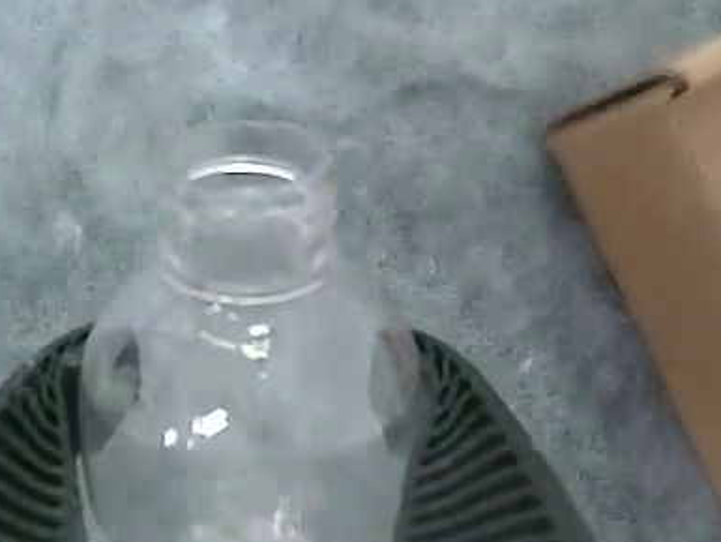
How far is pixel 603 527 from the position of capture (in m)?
0.193

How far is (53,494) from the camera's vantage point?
0.097 m

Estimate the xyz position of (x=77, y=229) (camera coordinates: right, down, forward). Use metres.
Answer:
(-0.059, -0.008, 0.171)

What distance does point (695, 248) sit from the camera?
16.3 cm

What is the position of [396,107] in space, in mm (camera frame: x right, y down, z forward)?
(8, -36, 186)

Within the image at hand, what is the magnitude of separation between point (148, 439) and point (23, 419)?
0.018 meters

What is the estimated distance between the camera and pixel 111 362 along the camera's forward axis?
118 mm

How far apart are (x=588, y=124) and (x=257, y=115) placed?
0.068m

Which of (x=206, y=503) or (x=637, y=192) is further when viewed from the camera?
(x=637, y=192)

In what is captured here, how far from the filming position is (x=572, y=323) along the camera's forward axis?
7.60 inches

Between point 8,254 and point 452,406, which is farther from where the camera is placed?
point 8,254

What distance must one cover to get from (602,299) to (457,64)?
2.42 inches

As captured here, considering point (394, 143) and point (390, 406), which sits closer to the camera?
point (390, 406)

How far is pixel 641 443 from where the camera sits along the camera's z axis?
19.5 cm

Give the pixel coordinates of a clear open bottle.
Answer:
(240,379)

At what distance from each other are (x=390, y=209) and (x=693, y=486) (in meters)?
0.091

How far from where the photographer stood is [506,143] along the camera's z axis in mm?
191

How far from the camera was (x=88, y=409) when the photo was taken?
0.114m
